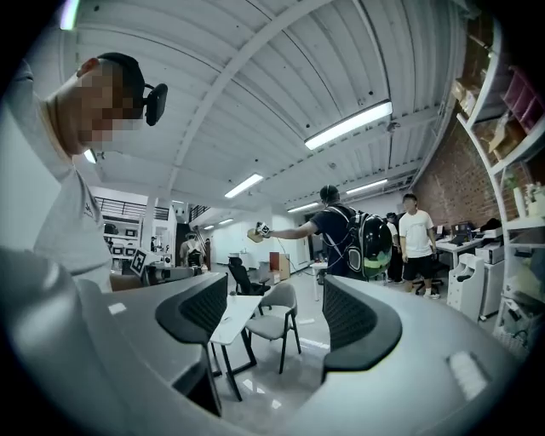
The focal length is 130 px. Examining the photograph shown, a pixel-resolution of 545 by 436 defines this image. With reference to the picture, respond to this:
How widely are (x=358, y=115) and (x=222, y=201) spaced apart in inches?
170.10

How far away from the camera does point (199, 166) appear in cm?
244.7

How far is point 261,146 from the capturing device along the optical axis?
6.956ft

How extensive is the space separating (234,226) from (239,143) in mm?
4381

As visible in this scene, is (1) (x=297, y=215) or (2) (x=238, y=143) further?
(1) (x=297, y=215)

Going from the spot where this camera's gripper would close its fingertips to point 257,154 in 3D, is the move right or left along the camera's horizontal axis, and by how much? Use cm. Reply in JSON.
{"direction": "left", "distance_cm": 25.5}

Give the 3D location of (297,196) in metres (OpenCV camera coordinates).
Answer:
(0.956, -0.579, 4.630)

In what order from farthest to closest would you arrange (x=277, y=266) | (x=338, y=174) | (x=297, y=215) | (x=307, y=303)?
(x=297, y=215) > (x=277, y=266) > (x=338, y=174) > (x=307, y=303)

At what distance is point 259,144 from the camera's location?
2.075 m

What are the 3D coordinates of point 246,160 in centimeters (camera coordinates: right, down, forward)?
(-50.0, -104.0, 247.6)

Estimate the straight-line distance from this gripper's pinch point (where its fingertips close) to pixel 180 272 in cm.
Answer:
25.5

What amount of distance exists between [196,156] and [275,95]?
1.746 meters

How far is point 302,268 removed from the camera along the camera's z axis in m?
5.162

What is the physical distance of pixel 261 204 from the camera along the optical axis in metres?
5.114

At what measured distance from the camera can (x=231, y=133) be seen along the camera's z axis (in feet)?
5.813

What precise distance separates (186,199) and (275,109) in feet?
11.709

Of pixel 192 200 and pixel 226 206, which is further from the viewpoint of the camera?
pixel 226 206

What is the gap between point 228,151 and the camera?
2151mm

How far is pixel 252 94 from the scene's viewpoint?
1.209 m

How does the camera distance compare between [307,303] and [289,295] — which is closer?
[289,295]

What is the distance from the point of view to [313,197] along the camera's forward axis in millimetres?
4535

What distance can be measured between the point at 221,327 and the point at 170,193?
13.036ft

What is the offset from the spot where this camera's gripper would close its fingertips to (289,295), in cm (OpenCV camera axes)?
(21.1, 86.9, 115.9)

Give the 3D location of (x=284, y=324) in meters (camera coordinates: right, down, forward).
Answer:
(0.117, 0.985, 0.912)

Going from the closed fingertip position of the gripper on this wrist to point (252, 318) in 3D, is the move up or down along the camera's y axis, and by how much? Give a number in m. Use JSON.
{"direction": "down", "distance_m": 1.126}

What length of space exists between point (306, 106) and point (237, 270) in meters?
2.701

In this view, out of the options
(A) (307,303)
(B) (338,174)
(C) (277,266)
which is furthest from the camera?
(C) (277,266)
